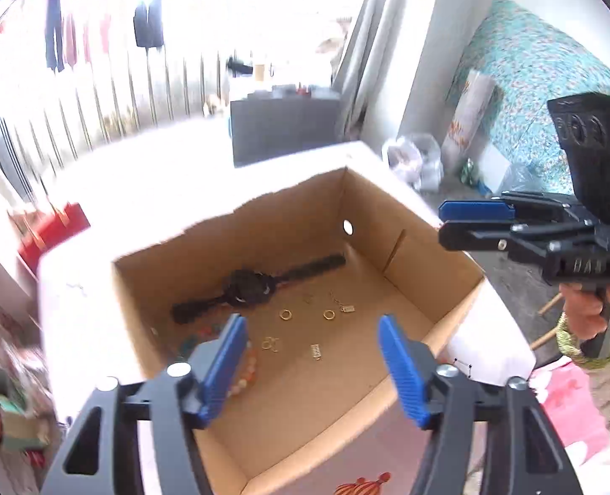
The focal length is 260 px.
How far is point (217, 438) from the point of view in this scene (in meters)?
0.19

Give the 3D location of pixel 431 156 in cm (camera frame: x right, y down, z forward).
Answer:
(82.1, -60.2, 146.9)

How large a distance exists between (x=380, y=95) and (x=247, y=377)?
1.65 m

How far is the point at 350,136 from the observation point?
5.534 ft

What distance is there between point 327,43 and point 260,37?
0.78 metres

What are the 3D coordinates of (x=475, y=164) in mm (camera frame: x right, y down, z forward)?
(1224, -617, 1502)

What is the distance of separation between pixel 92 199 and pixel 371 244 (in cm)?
166.3

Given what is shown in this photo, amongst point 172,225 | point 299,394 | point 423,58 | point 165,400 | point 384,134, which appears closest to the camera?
point 165,400

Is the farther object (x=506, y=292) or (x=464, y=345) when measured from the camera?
(x=506, y=292)

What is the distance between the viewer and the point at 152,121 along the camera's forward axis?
5.784 ft

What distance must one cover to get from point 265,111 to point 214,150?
1.792 feet

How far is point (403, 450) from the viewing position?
0.20m

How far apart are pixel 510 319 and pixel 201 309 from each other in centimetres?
48.0

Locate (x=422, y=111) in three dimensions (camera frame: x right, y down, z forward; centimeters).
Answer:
(74.8, -88.4, 137.8)

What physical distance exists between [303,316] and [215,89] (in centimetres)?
227.6

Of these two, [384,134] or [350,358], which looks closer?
[350,358]

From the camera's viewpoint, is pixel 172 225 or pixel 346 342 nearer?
pixel 346 342

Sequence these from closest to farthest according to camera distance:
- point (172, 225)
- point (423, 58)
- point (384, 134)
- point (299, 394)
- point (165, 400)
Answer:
1. point (165, 400)
2. point (299, 394)
3. point (172, 225)
4. point (423, 58)
5. point (384, 134)

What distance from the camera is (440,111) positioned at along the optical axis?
1480 mm

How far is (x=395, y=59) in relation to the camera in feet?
3.78

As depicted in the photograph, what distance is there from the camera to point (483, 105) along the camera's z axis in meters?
1.19

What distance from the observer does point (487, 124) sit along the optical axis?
1300 millimetres

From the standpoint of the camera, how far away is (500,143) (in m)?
1.27
